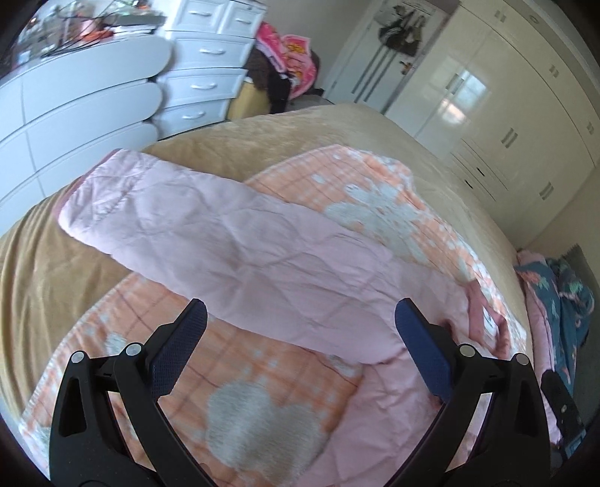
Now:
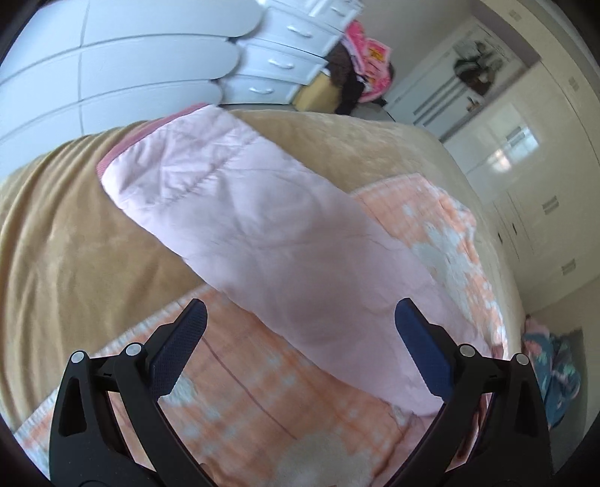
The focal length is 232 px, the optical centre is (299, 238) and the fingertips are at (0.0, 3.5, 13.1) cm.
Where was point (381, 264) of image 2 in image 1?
[266, 226]
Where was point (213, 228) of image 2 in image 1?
[123, 230]
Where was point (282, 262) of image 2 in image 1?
[167, 240]
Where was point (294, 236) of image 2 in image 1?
[178, 221]
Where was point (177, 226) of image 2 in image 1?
[102, 235]
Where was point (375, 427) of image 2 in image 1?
[306, 379]
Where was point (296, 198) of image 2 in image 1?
[181, 195]
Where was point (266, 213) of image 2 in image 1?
[157, 211]
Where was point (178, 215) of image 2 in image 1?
[102, 228]
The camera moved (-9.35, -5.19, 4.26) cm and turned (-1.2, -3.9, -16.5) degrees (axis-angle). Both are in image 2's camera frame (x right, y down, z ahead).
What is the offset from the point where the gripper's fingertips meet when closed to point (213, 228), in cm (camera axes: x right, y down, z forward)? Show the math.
In image 1: (123, 230)
Lens distortion: too large to triangulate
Estimated depth ≈ 14.7 cm
Right of the camera ≈ -5.8 cm
Down from the camera ≈ -0.7 cm
Offset = (right, down, depth) − fingertips = (-5.8, -0.7, 14.7) − (0.0, 3.5, 13.1) = (-5.8, -4.2, 1.6) cm
Is that point where the fingertips would close? no
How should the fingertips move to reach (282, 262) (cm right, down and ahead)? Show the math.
In image 1: (167, 240)
Lens distortion: too large to triangulate
Estimated depth ≈ 15.7 cm
Right of the camera = (x − centre x) × depth ÷ focal length = (282 − 299) × 15.7 ÷ 232 = -1.2 cm
Down from the camera = (y − centre y) × depth ÷ focal length = (262 − 238) × 15.7 ÷ 232 = 1.6 cm
Offset = (right, down, depth) − fingertips = (-1.2, 1.6, 15.7) − (0.0, 3.5, 13.1) = (-1.2, -1.9, 2.6) cm
Is that point where the fingertips would close? no
